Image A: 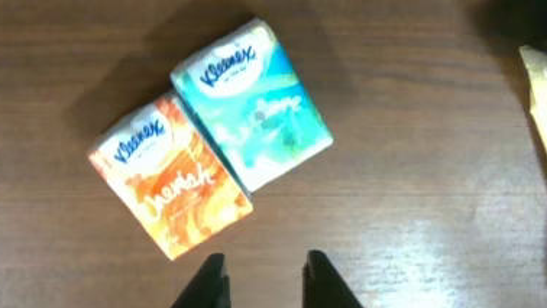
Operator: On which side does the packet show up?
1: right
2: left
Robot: 2
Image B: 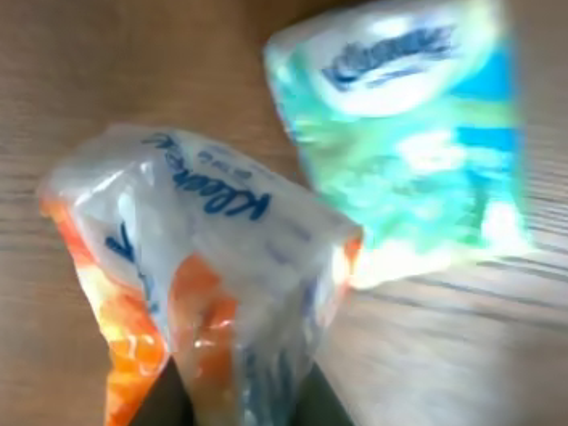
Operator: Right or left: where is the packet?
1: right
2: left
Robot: 1
